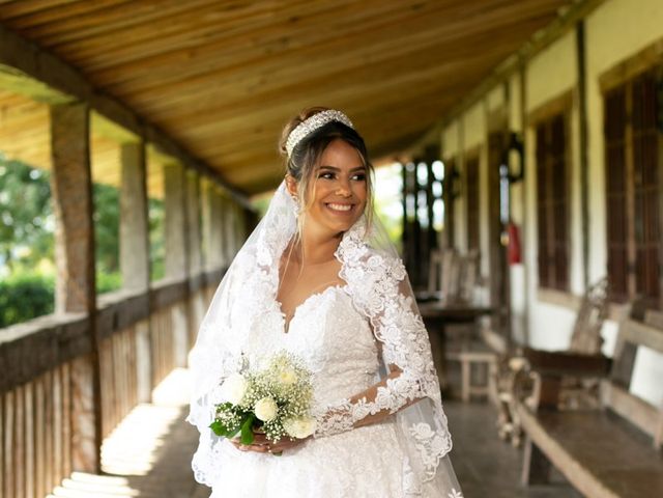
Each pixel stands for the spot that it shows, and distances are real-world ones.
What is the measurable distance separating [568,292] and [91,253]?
433 centimetres

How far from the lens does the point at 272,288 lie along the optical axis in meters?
2.67

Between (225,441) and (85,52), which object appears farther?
(85,52)

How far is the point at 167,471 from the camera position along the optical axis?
577 cm

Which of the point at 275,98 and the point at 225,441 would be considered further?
the point at 275,98

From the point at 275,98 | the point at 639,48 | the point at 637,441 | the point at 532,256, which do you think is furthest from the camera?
the point at 532,256

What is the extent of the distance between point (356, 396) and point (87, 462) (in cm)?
346

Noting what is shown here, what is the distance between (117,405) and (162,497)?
203cm

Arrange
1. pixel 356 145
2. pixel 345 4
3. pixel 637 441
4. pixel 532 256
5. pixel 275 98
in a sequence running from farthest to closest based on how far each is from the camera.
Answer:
pixel 532 256, pixel 275 98, pixel 345 4, pixel 637 441, pixel 356 145

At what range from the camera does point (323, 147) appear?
100 inches

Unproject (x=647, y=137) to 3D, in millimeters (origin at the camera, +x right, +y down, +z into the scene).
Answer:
(1929, -679, 6320)

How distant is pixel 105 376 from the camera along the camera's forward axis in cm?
673

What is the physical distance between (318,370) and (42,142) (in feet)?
17.6

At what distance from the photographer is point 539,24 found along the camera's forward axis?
8.51 metres

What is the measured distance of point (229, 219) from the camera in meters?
17.8

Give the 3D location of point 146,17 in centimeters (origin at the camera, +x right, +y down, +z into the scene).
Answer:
(-78, -98, 439)

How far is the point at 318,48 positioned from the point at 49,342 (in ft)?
7.94

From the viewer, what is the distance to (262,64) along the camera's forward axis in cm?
616

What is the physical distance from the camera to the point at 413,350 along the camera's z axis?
98.7 inches

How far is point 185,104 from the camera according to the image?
23.1ft

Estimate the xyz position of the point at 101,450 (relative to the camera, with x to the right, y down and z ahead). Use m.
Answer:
(-1.29, 1.13, 5.81)

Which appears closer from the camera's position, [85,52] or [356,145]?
[356,145]

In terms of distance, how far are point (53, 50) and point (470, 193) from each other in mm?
9413
